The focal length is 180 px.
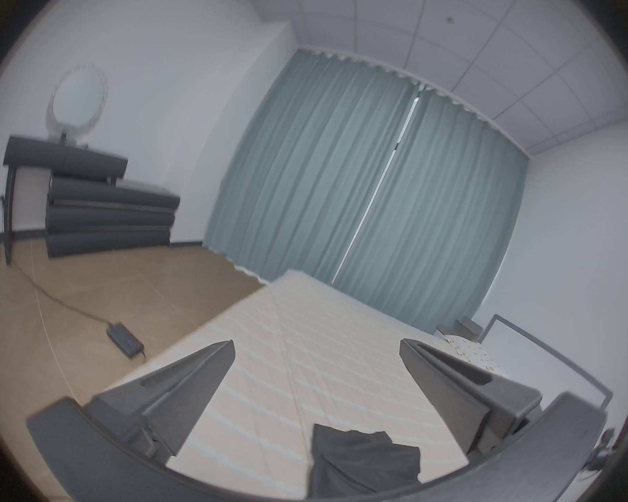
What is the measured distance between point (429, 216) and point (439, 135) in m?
0.916

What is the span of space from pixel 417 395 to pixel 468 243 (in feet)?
5.429

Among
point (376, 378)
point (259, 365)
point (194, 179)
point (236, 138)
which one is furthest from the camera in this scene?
point (236, 138)

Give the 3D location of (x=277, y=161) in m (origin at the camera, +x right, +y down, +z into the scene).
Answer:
(-0.398, -0.971, 1.814)

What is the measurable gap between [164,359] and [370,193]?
1.812 metres

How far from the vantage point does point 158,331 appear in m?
0.731

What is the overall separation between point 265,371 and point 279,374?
40 mm

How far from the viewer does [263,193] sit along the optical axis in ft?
6.123

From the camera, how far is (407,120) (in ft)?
4.954

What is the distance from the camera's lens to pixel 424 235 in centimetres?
159.2

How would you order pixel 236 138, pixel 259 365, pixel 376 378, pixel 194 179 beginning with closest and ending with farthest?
pixel 259 365
pixel 376 378
pixel 194 179
pixel 236 138

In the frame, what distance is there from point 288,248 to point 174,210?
1.264 metres

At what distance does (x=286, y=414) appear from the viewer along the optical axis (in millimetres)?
335

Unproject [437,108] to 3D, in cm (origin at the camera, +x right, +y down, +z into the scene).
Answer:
(137.1, -159.5, 143.3)

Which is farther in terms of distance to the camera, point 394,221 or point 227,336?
point 394,221

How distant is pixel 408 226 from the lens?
1.617m

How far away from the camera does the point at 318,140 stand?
67.43 inches

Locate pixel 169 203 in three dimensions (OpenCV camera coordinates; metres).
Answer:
(-1.404, -0.466, 1.437)

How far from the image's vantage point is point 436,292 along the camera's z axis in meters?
1.614

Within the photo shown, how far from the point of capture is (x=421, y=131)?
149.9 cm

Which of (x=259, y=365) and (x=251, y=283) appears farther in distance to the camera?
(x=251, y=283)

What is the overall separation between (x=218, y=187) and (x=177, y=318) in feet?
5.222
